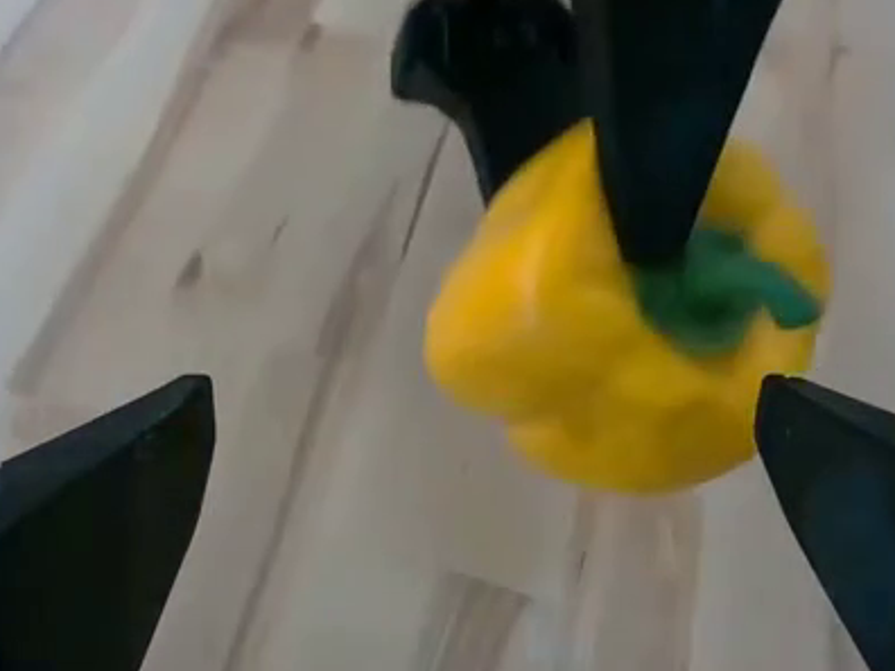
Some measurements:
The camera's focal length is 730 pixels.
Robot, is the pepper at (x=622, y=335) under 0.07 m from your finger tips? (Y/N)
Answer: Y.
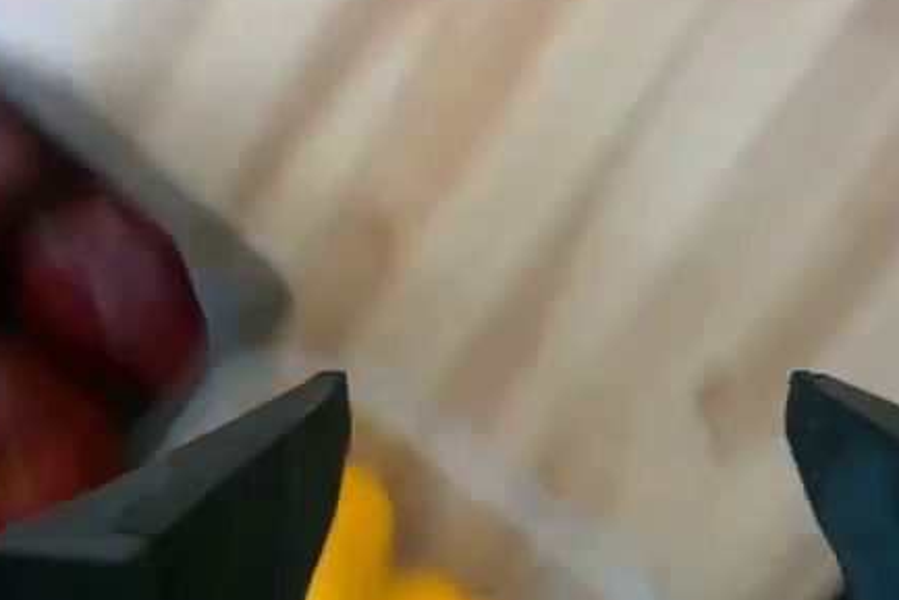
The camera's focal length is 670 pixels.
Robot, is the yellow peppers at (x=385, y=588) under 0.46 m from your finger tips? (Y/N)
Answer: Y.
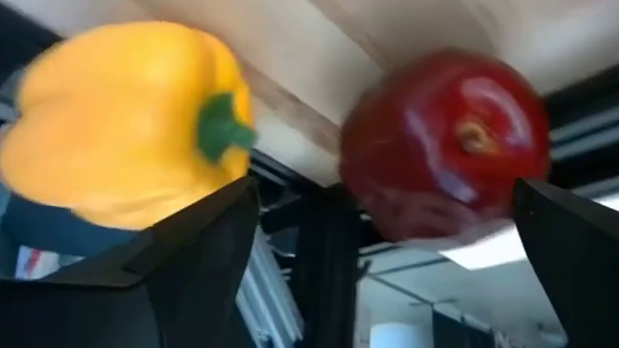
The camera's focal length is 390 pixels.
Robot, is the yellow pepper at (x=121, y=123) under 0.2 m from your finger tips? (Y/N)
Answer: Y.
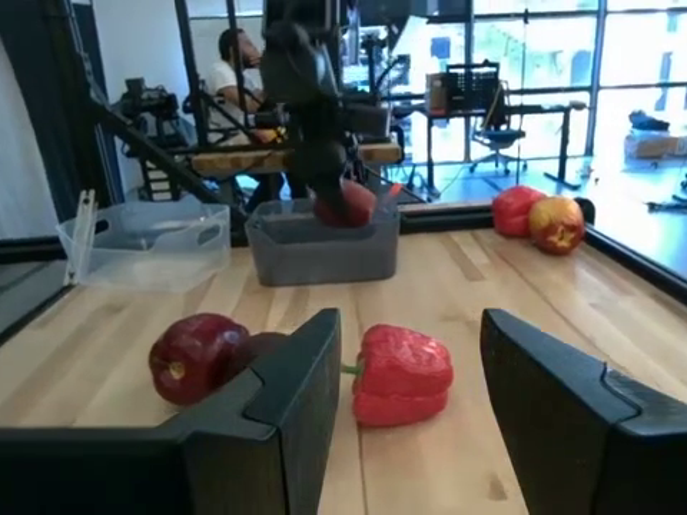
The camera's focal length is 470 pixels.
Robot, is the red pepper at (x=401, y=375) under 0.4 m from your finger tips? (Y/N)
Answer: Y.
